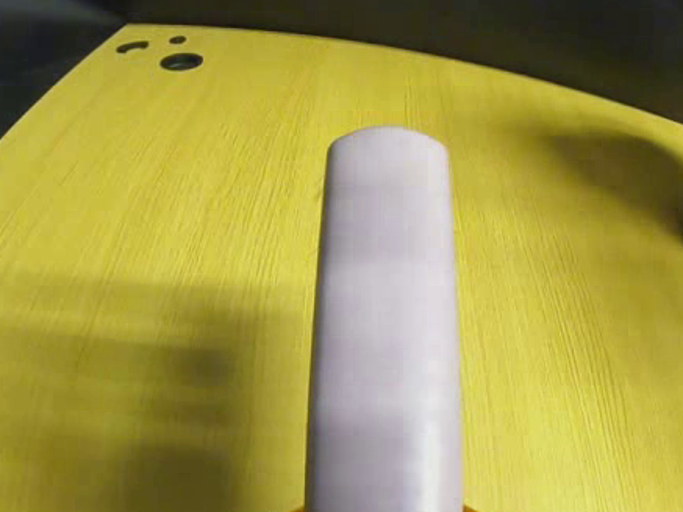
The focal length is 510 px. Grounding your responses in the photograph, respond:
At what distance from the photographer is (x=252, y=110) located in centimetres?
49.6

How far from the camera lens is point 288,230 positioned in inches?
15.07

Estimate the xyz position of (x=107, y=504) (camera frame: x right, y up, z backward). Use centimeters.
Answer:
(-13.3, -15.2, -22.2)

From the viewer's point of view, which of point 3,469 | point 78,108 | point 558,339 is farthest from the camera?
point 78,108

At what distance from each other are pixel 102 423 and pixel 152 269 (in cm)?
13.0

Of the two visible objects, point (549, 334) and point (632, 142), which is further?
point (632, 142)

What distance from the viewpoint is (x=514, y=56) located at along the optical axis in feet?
1.985

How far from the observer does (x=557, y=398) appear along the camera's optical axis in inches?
12.01

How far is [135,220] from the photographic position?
0.371 metres

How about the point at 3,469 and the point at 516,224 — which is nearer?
the point at 3,469

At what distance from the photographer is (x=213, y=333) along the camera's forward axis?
312 millimetres

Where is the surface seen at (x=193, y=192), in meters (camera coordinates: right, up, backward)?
(-0.123, 0.060, -0.399)

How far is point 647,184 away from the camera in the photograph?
500mm

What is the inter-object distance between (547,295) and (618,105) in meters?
0.470

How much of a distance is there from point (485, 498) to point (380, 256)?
218mm

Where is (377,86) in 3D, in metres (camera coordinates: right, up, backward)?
(0.040, 0.227, -0.558)

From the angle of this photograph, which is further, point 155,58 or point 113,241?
point 155,58

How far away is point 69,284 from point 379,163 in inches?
11.06

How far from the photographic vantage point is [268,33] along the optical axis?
645 millimetres

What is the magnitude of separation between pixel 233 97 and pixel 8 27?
0.405 m

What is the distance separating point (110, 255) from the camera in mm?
345

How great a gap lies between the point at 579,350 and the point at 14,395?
0.393m

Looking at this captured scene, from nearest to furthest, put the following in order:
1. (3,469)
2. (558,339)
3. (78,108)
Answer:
1. (3,469)
2. (558,339)
3. (78,108)
